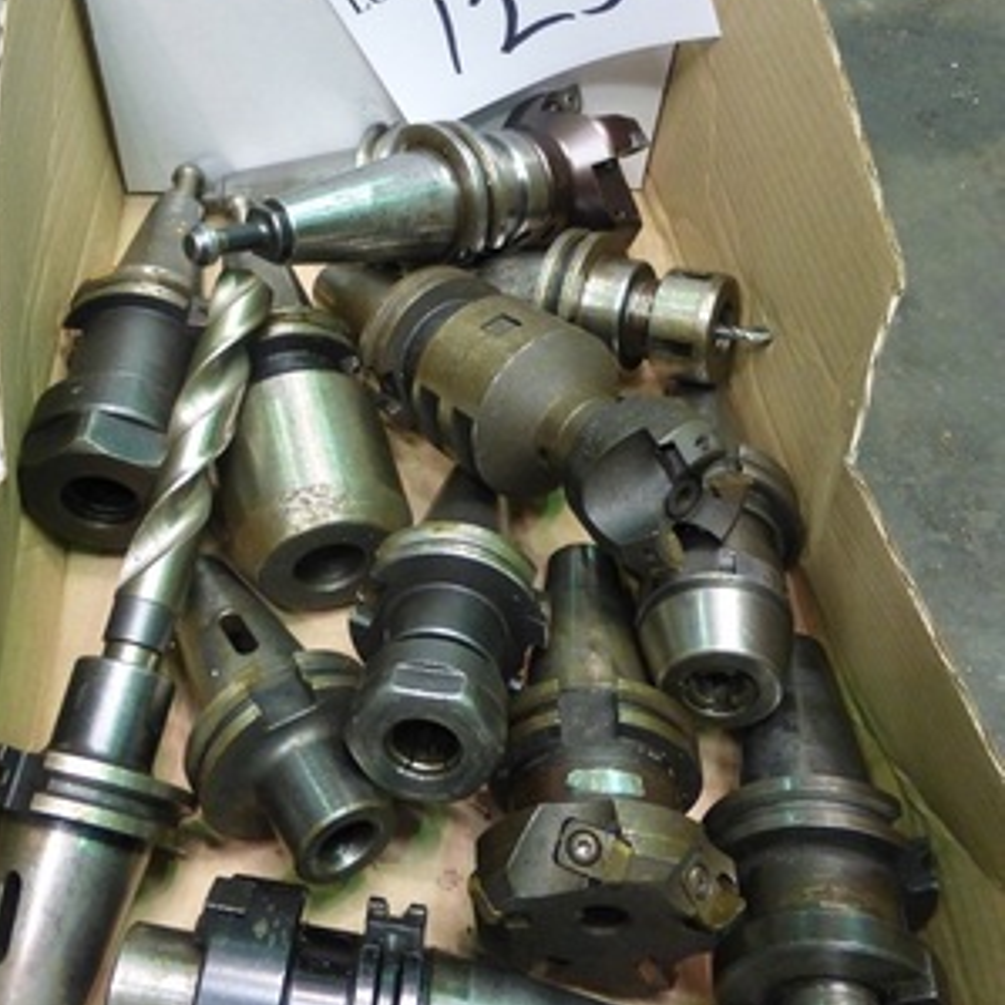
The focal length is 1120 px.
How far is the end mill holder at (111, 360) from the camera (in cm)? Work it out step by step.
Opposite edges: (179, 166), (65, 548)
Actual size across the view ≈ 16.1 cm
Apparent size = √((179 − 65)² + (548 − 166)²) = 399 px
Distance from the camera = focal length × actual size / apparent size = 1120 × 16.1 / 399 = 45.2 cm
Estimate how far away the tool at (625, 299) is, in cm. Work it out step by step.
Opposite edges: (490, 260), (763, 349)
Actual size across the view ≈ 11.9 cm
Apparent size = √((763 − 490)² + (349 − 260)²) = 287 px
Distance from the camera = focal length × actual size / apparent size = 1120 × 11.9 / 287 = 46.4 cm
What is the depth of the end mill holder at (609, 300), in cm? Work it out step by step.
Opposite edges: (491, 259), (761, 349)
Actual size across the view ≈ 11.8 cm
Apparent size = √((761 − 491)² + (349 − 259)²) = 285 px
Distance from the camera = focal length × actual size / apparent size = 1120 × 11.8 / 285 = 46.4 cm
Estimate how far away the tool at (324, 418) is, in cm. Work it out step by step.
Opposite edges: (330, 317), (290, 613)
Actual size across the view ≈ 11.6 cm
Apparent size = √((330 − 290)² + (613 − 317)²) = 299 px
Distance from the camera = focal length × actual size / apparent size = 1120 × 11.6 / 299 = 43.5 cm
